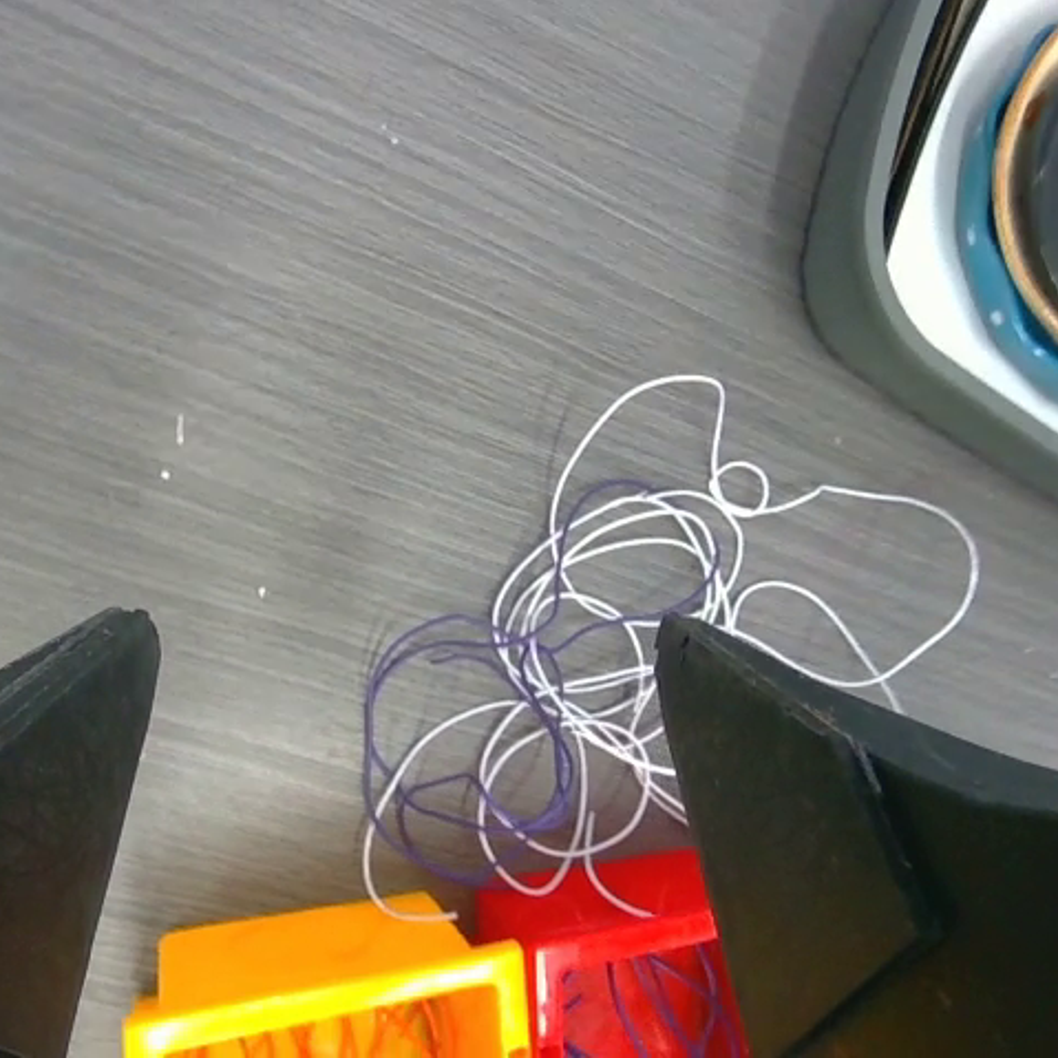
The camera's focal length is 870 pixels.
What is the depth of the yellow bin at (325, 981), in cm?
27.5
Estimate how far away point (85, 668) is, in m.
0.118
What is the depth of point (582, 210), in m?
0.368
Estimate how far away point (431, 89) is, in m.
0.351
